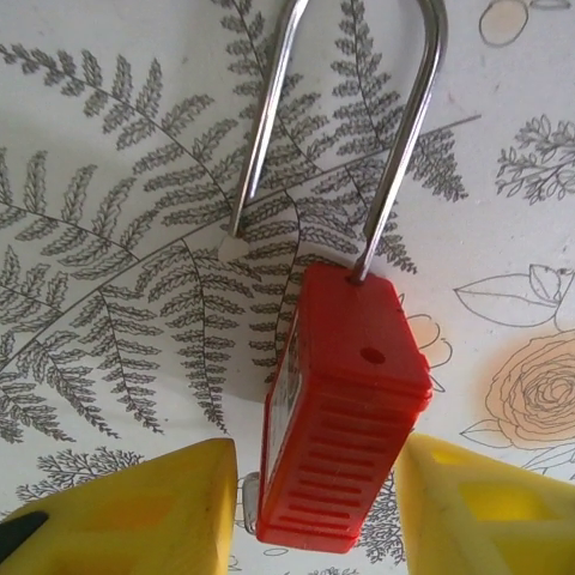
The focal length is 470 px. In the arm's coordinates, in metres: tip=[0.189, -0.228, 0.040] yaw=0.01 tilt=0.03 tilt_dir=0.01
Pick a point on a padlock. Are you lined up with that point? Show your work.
Padlock: pixel (347, 395)
Spot straight below the gripper: (317, 459)
Error right in the image ≈ 0.004 m
Error up in the image ≈ 0.023 m
Image right, in the arm's axes = (cos(yaw), sin(yaw)) = (cos(0.01), sin(0.01)) = (1.000, 0.010)
Image up, in the arm's axes = (-sin(yaw), cos(yaw)) = (-0.010, 1.000)
Move = error right × image right + error up × image up = 0.004 × (1.000, 0.010) + 0.023 × (-0.010, 1.000) = (0.004, 0.023) m
Goal = tip + move = (0.189, -0.228) + (0.004, 0.023) = (0.193, -0.205) m
Distance to move = √(0.004² + 0.023²) = 0.023 m
Lined up (within 0.02 m)? 0.023 ≥ 0.02, so no
